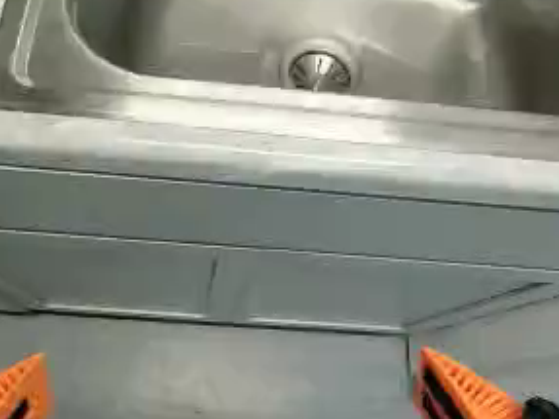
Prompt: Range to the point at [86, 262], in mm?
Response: 627 mm

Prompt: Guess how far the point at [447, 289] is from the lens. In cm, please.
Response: 71.8 cm

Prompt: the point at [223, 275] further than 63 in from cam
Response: No

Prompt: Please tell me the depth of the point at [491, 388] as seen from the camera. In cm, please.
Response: 15.2 cm

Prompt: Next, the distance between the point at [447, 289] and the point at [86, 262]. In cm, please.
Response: 52.9 cm

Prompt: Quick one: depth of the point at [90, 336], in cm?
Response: 108.2 cm

